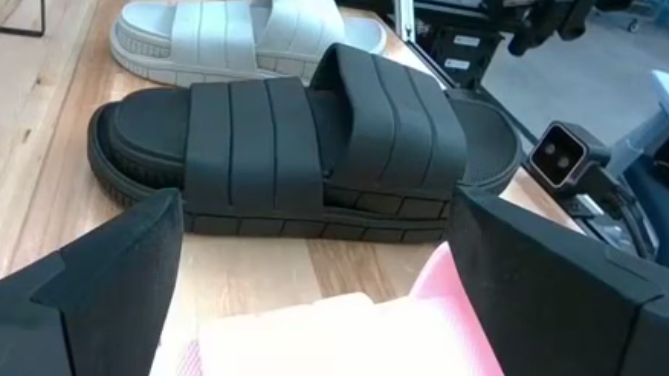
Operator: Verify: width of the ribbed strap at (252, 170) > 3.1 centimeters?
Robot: Yes.
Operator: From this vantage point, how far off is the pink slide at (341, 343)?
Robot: 7.2 inches.
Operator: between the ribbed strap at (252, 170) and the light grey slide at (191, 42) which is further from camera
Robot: The light grey slide.
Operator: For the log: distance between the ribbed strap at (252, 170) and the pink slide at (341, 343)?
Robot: 4.7 inches.
